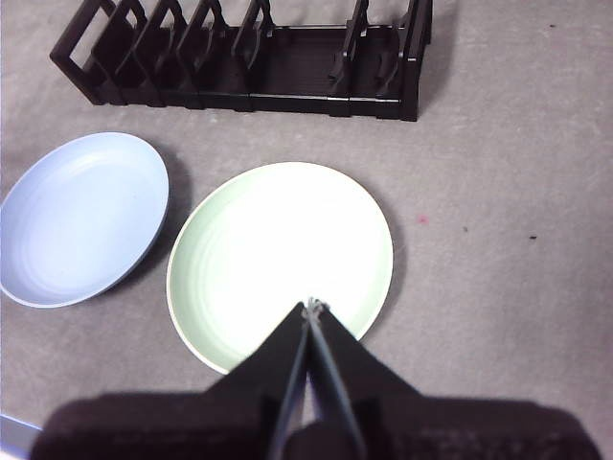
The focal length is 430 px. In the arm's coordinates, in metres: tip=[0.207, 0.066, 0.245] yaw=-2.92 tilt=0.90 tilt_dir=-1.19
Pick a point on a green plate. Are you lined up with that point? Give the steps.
Green plate: at (279, 253)
Where the gripper would land if lowered straight down: (371, 420)
Error right in the image ≈ -0.078 m
Error up in the image ≈ 0.143 m
Image right, in the arm's axes = (cos(yaw), sin(yaw)) = (cos(-2.92), sin(-2.92)) = (-0.976, -0.220)
Image up, in the arm's axes = (-sin(yaw), cos(yaw)) = (0.220, -0.976)
Move = error right * image right + error up * image up = -0.078 * (-0.976, -0.220) + 0.143 * (0.220, -0.976) = (0.108, -0.122) m
New position = tip + move = (0.207, 0.066) + (0.108, -0.122) = (0.315, -0.056) m
Length of the move = sqrt(0.108^2 + (-0.122)^2) = 0.163 m
Lined up (within 0.02 m)? 0.163 >= 0.02, so no
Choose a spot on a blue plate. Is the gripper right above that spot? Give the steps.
Blue plate: at (81, 216)
Where the gripper would land if lowered straight down: (371, 420)
Error right in the image ≈ -0.297 m
Error up in the image ≈ 0.202 m
Image right, in the arm's axes = (cos(yaw), sin(yaw)) = (cos(-2.92), sin(-2.92)) = (-0.976, -0.220)
Image up, in the arm's axes = (-sin(yaw), cos(yaw)) = (0.220, -0.976)
Move = error right * image right + error up * image up = -0.297 * (-0.976, -0.220) + 0.202 * (0.220, -0.976) = (0.334, -0.132) m
New position = tip + move = (0.207, 0.066) + (0.334, -0.132) = (0.541, -0.066) m
Length of the move = sqrt(0.334^2 + (-0.132)^2) = 0.359 m
Lined up (within 0.02 m)? 0.359 >= 0.02, so no
